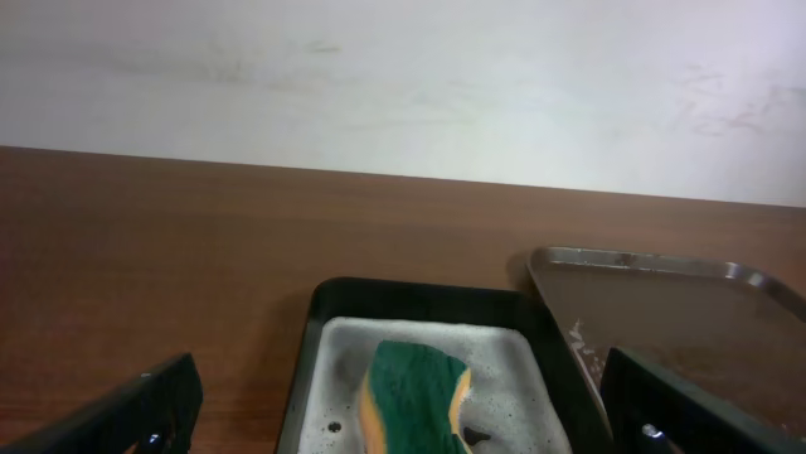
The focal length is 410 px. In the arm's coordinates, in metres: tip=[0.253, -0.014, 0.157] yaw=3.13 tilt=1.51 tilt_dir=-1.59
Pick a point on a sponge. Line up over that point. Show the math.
Sponge: pixel (416, 385)
Going straight down, the gripper lands: below the image
Gap right in the image ≈ 0.025 m
Gap up in the image ≈ 0.110 m
Image right, in the arm's axes = (cos(yaw), sin(yaw)) = (cos(3.13), sin(3.13)) = (-1.000, 0.012)
Image up, in the arm's axes = (-sin(yaw), cos(yaw)) = (-0.012, -1.000)
Move = gap right × image right + gap up × image up = 0.025 × (-1.000, 0.012) + 0.110 × (-0.012, -1.000) = (-0.026, -0.110) m
Target = tip + move = (0.253, -0.014) + (-0.026, -0.110) = (0.227, -0.124) m
Length of the move = √((-0.026)² + (-0.110)²) = 0.113 m
Lined up to begin with (within 0.02 m)? 0.113 ≥ 0.02, so no
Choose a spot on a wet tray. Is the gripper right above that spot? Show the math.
Wet tray: pixel (527, 405)
Going straight down, the gripper lands: below the image
Gap right in the image ≈ 0.110 m
Gap up in the image ≈ 0.124 m
Image right, in the arm's axes = (cos(yaw), sin(yaw)) = (cos(3.13), sin(3.13)) = (-1.000, 0.012)
Image up, in the arm's axes = (-sin(yaw), cos(yaw)) = (-0.012, -1.000)
Move = gap right × image right + gap up × image up = 0.110 × (-1.000, 0.012) + 0.124 × (-0.012, -1.000) = (-0.111, -0.123) m
Target = tip + move = (0.253, -0.014) + (-0.111, -0.123) = (0.142, -0.137) m
Length of the move = √((-0.111)² + (-0.123)²) = 0.166 m
Lined up (within 0.02 m)? 0.166 ≥ 0.02, so no
